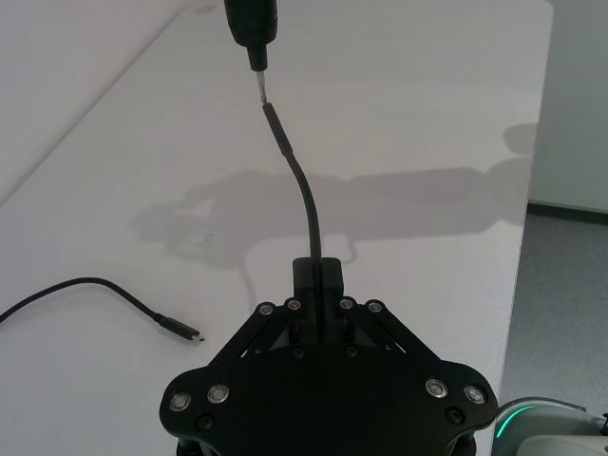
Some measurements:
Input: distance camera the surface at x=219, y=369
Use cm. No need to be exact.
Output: 11 cm
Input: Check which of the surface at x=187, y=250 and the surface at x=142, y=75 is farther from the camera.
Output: the surface at x=142, y=75
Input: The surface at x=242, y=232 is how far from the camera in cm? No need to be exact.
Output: 33 cm
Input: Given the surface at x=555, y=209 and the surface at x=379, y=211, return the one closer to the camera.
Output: the surface at x=379, y=211
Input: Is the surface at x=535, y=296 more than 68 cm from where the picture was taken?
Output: yes
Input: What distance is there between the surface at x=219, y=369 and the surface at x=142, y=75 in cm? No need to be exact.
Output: 54 cm
